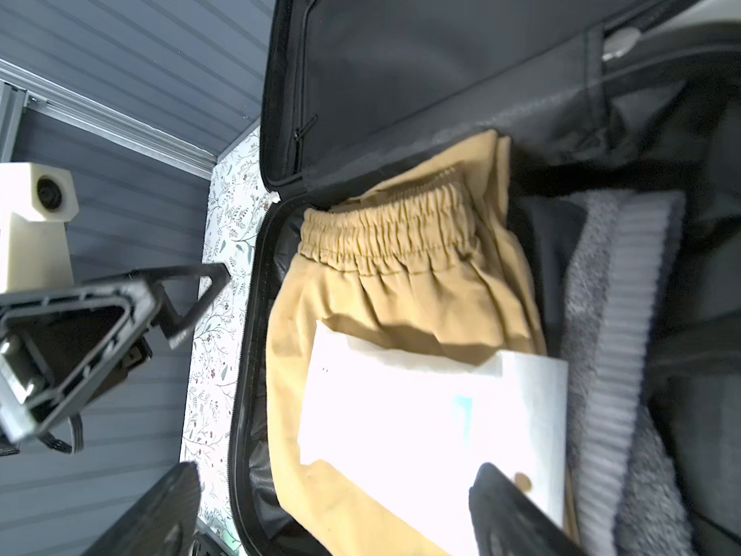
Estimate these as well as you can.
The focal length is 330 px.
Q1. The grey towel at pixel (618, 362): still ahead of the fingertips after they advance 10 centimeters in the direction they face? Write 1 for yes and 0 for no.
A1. 0

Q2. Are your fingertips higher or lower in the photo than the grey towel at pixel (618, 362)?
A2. Lower

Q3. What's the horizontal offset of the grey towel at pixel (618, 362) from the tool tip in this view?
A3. Right 13.2 centimeters

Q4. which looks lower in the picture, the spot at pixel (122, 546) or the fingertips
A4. The spot at pixel (122, 546)

